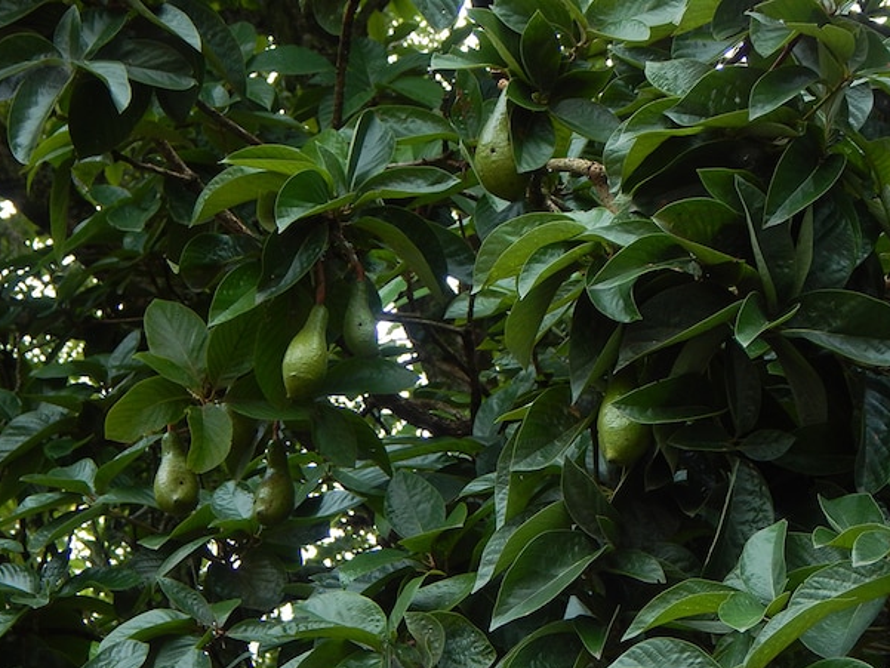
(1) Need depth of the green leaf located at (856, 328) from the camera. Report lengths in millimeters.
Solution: 1997 millimeters.
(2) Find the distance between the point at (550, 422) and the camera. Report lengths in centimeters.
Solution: 215.5 centimeters.
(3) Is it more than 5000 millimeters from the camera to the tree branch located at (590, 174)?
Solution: Nope.
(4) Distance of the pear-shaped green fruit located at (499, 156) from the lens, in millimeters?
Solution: 2214 millimeters.
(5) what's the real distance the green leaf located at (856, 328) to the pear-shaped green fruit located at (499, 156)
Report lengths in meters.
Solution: 0.476 meters.
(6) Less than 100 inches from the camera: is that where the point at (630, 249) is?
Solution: Yep.
